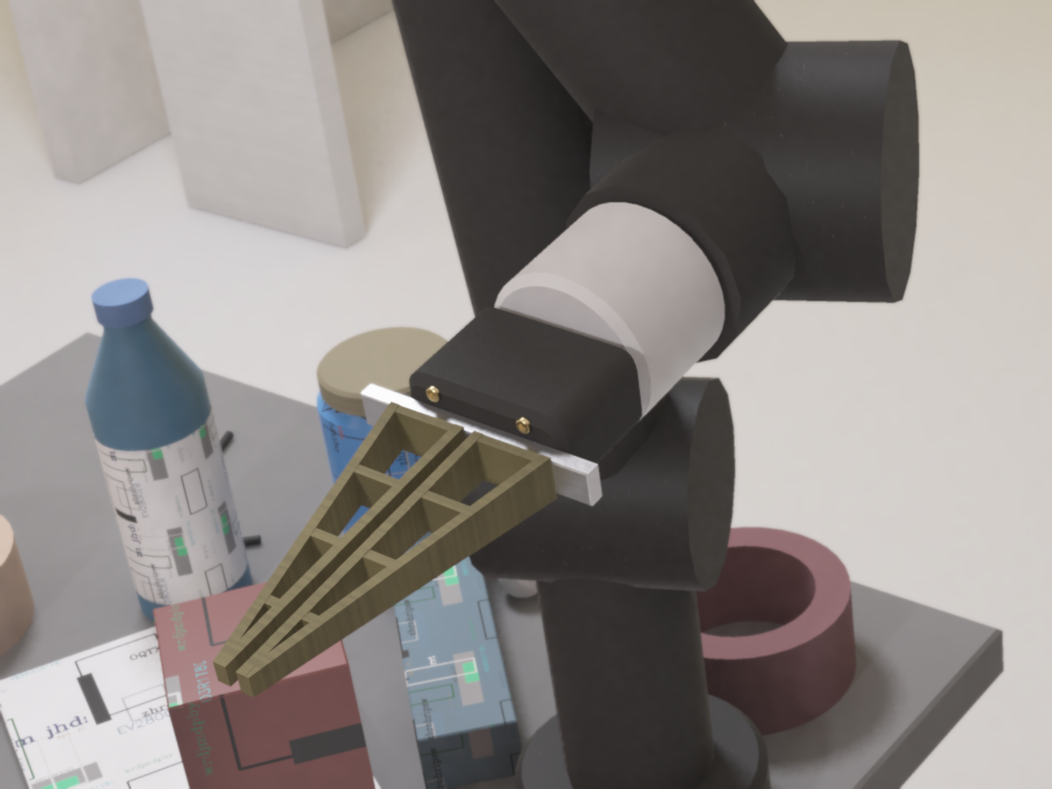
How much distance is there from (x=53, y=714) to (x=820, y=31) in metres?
2.541

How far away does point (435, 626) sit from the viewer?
1.151 m

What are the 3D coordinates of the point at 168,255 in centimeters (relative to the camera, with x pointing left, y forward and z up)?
(49.6, 312.0, 19.3)

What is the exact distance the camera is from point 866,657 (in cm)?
113.7

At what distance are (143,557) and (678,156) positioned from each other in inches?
22.68

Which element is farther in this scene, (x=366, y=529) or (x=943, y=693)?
(x=943, y=693)

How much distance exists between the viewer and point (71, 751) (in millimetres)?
1136

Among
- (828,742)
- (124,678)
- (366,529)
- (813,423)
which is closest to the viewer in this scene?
(366,529)

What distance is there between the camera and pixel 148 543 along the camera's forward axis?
3.972 feet

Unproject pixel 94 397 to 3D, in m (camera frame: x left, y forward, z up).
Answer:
(0.226, 1.179, -0.002)

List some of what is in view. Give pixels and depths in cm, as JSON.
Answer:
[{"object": "bottle", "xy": [161, 456], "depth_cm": 118.1}]

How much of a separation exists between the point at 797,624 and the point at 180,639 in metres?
0.335

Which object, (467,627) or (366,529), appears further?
(467,627)

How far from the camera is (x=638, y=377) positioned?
27.26 inches

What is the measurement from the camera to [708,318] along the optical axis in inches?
28.10

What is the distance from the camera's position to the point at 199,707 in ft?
2.798

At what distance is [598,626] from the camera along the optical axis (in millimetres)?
957

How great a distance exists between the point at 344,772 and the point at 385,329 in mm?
426
